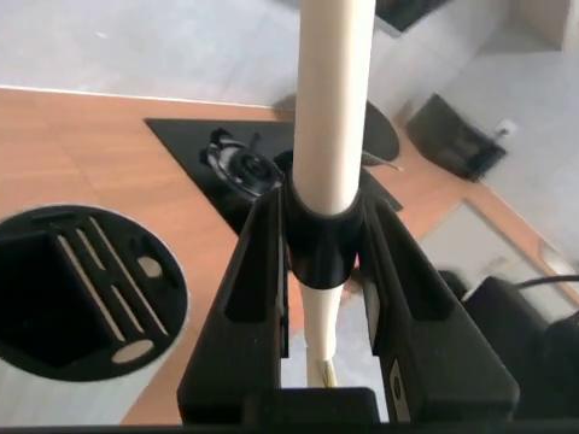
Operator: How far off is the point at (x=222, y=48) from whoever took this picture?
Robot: Estimated at 75.8 centimeters.
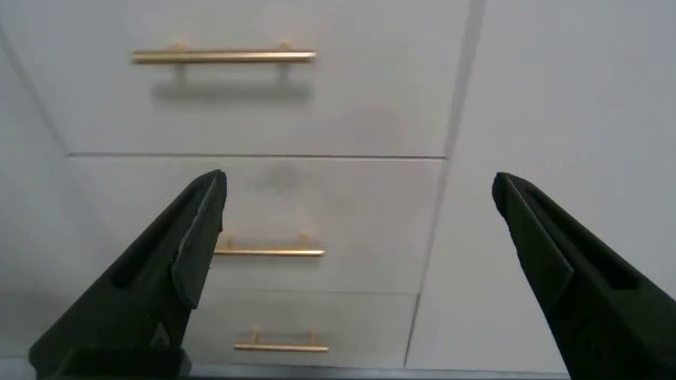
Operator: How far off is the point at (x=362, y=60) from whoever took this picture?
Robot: Estimated at 31.6 centimeters.
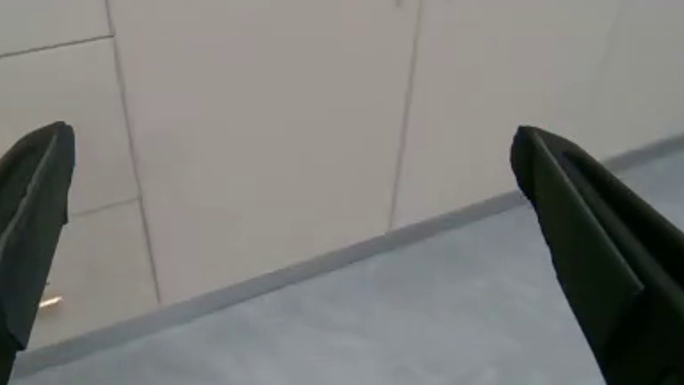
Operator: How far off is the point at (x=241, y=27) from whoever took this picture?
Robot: Estimated at 70.3 centimeters.
